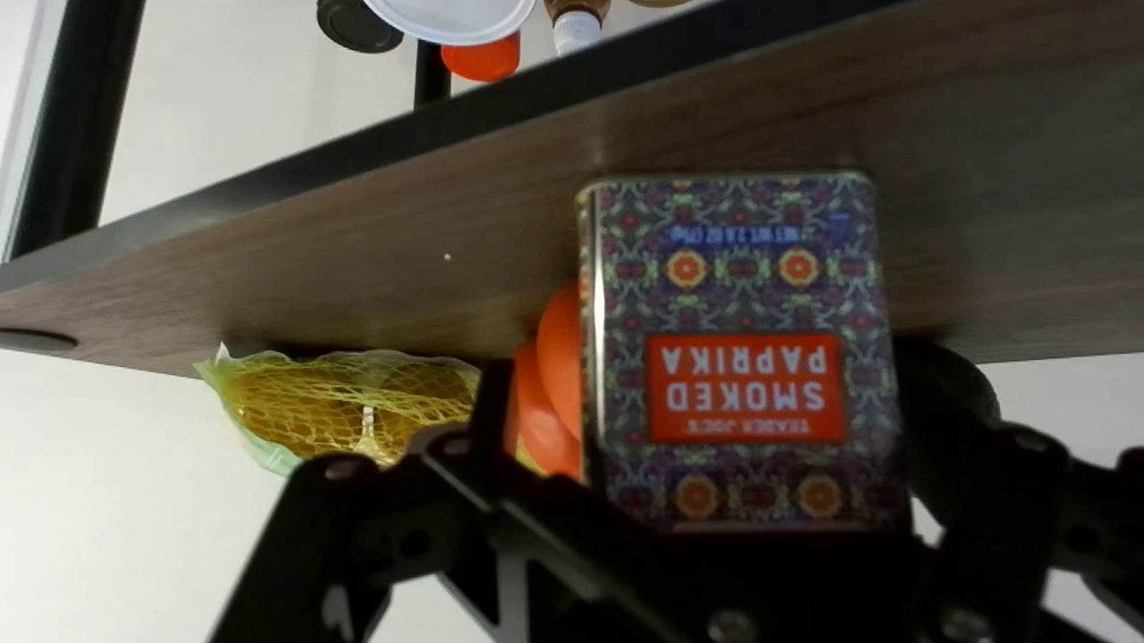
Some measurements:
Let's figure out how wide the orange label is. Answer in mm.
around 21 millimeters

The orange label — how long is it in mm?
around 37 millimeters

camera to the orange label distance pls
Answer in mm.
around 126 millimeters

